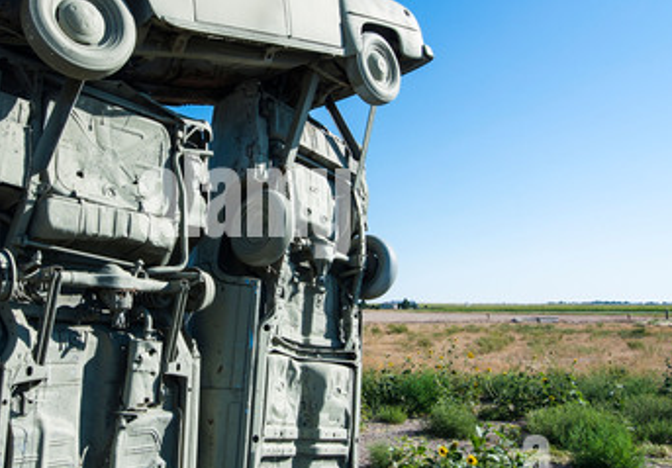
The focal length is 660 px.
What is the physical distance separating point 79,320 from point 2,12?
2374 mm

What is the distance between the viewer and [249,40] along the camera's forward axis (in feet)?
18.7

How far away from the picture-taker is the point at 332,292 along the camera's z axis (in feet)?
24.3

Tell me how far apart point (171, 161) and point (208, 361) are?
1.87m

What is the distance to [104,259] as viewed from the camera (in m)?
5.02

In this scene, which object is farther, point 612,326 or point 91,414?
point 612,326

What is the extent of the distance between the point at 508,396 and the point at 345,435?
781 centimetres

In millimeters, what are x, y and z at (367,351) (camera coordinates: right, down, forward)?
(1217, 4871, 27883)

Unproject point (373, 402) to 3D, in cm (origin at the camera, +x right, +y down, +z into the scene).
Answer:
(74, 354, 1416)

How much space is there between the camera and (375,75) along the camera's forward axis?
22.9ft

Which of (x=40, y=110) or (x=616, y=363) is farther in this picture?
(x=616, y=363)

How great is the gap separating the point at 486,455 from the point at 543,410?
6059 millimetres

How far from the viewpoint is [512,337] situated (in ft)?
118

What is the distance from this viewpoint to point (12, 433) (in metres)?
4.28

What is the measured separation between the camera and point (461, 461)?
6839mm

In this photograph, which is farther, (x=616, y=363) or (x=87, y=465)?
(x=616, y=363)

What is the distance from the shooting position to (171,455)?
551 cm

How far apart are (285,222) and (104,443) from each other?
2.45m

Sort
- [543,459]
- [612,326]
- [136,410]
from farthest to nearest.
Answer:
1. [612,326]
2. [543,459]
3. [136,410]

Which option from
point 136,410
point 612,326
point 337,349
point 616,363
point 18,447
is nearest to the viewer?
point 18,447

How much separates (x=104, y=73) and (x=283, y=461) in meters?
3.97

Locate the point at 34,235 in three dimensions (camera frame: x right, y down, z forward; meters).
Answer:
(-2.22, 0.02, 4.61)

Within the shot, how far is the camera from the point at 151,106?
5.77 m
